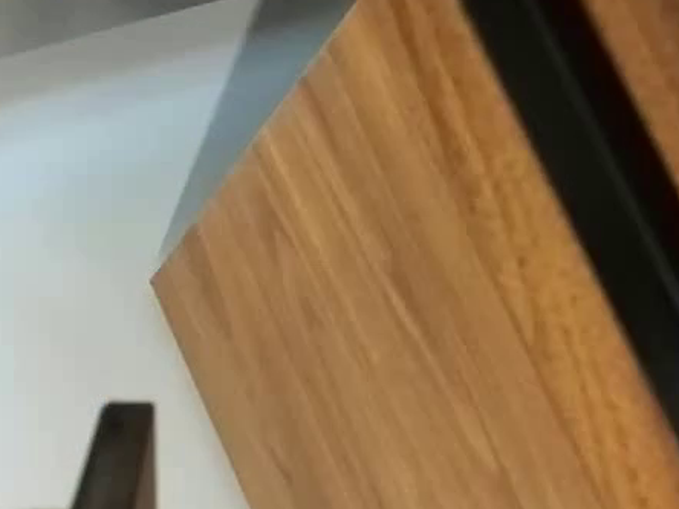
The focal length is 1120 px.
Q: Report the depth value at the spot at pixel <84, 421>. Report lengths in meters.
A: 0.793 meters
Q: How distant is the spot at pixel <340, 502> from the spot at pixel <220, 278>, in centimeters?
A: 15.7 centimeters
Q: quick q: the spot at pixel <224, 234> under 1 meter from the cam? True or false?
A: True
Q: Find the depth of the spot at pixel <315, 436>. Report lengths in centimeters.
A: 65.2 centimeters
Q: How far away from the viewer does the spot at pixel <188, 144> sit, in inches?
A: 35.1 inches
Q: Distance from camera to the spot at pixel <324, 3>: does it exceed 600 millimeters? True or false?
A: True
